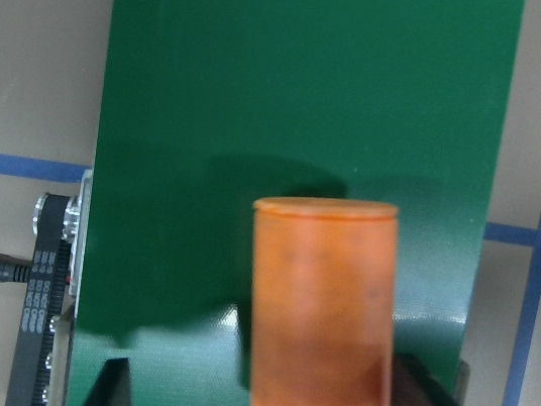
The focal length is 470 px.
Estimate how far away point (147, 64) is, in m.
0.17
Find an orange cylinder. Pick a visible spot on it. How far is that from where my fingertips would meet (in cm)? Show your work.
Where the fingertips would meet: pixel (257, 370), depth ≈ 16.0 cm
Orange cylinder: pixel (324, 251), depth ≈ 14.0 cm
Forward = object depth - fingertip depth = 14.0 - 16.0 = -2.0 cm
Right of the fingertips ≈ 1.8 cm
Down from the fingertips ≈ -4.3 cm
Straight-line distance = sqrt(forward^2 + right^2 + down^2) = sqrt((-2.0)^2 + 1.8^2 + (-4.3)^2) = 5.1 cm
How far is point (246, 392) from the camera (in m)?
0.18
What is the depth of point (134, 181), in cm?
17.0
